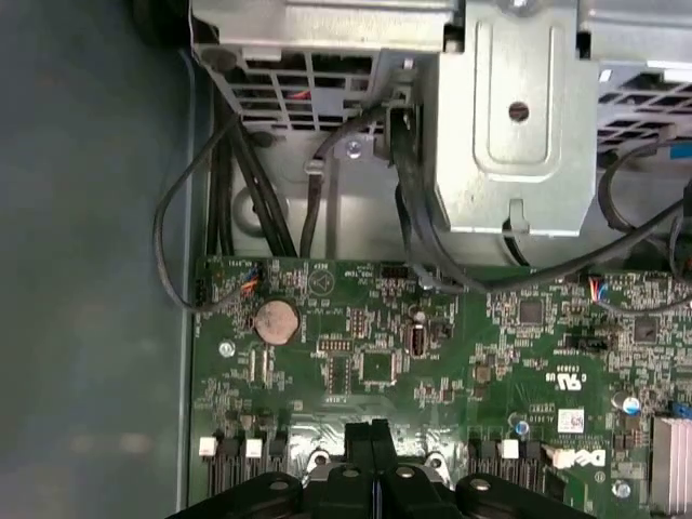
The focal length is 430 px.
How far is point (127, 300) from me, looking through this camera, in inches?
Somewhere near 5.6 in.
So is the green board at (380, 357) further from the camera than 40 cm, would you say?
no
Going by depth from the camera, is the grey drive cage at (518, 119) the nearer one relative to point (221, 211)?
yes
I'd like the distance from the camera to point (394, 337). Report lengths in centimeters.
20.7 cm from the camera.
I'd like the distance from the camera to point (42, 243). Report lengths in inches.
Around 4.0 in.
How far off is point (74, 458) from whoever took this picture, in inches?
The depth is 4.6 in.
